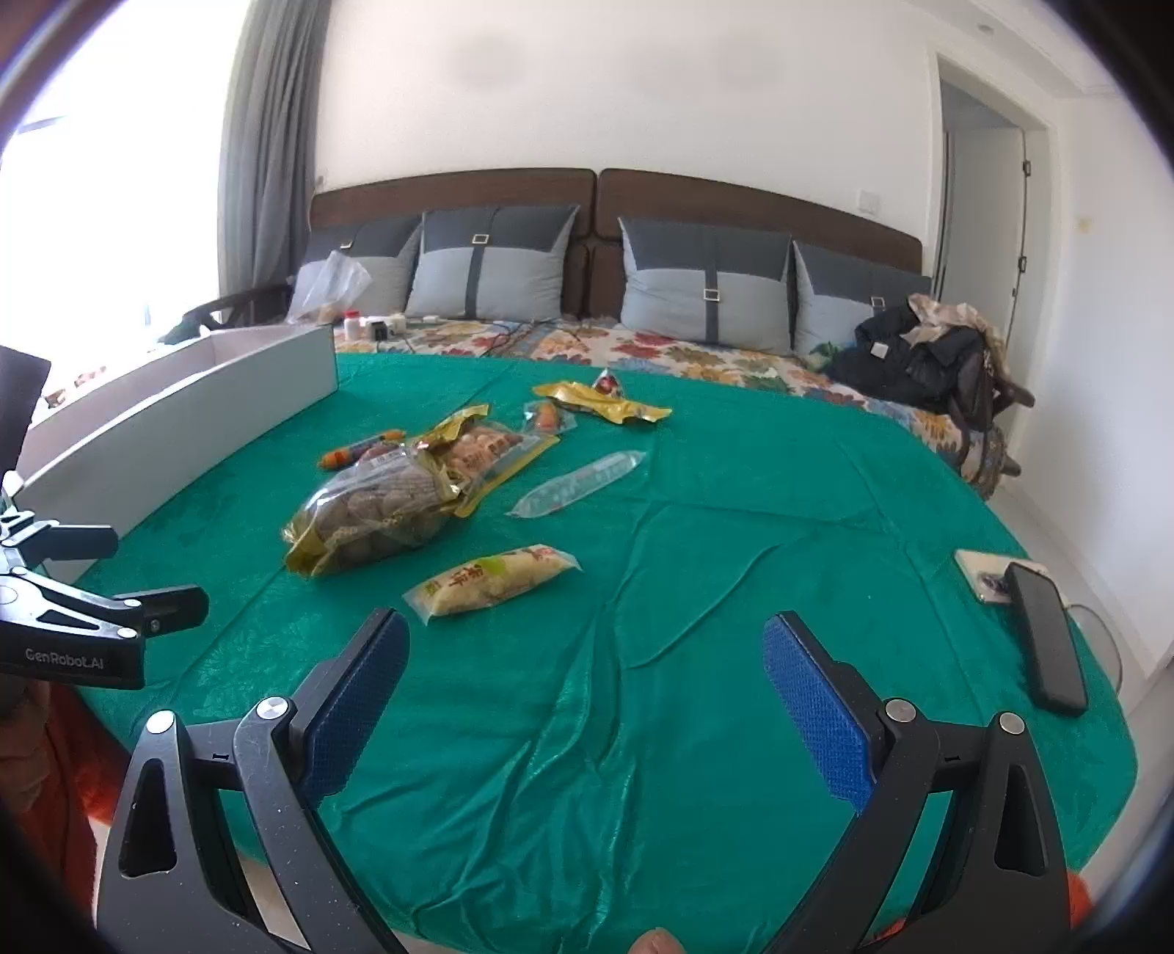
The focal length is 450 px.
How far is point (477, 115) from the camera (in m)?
1.297
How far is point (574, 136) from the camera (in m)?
1.305
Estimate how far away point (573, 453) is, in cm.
43.7
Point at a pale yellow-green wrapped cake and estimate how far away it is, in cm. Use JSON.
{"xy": [496, 578], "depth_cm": 25.5}
